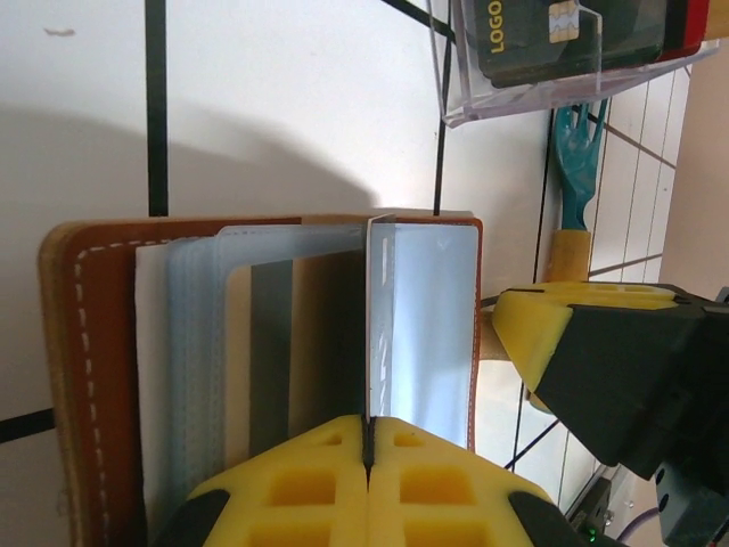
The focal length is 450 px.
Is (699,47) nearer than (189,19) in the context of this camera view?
No

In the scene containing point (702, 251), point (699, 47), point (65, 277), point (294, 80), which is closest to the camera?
point (65, 277)

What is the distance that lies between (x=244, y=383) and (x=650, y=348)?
0.129m

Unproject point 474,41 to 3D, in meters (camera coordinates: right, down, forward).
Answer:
(0.038, -0.080, 0.153)

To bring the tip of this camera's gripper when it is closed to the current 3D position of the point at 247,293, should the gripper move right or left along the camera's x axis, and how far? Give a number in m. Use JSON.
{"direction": "left", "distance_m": 0.022}

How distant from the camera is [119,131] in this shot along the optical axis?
82mm

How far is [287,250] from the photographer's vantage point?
0.293 feet

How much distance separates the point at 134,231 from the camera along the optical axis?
73 mm

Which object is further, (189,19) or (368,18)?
(368,18)

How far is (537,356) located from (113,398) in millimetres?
140

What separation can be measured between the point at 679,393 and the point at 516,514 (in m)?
0.121

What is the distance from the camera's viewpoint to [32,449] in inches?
3.11

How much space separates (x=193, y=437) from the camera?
0.074 m

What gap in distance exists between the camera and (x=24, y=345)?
0.249 ft

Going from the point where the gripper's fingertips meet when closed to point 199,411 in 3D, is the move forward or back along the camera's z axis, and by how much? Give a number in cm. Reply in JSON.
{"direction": "back", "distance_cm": 1.9}

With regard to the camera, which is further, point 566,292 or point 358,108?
point 566,292

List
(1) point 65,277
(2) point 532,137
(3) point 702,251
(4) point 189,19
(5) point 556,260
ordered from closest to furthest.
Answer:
(1) point 65,277 < (4) point 189,19 < (2) point 532,137 < (5) point 556,260 < (3) point 702,251

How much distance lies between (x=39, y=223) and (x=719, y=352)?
0.588ft

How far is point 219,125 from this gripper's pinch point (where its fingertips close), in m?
0.074

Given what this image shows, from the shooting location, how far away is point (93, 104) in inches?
3.09

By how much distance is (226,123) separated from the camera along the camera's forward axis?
0.098m

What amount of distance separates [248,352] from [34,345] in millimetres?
36

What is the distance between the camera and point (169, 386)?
0.236 ft

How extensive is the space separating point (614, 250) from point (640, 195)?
0.266 feet

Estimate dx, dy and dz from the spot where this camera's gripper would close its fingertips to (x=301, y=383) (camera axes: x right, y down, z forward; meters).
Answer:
(-0.014, -0.012, 0.001)

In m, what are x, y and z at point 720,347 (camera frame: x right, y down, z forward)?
(0.110, 0.022, 0.137)

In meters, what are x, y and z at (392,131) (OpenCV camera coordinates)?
(0.009, -0.044, 0.138)
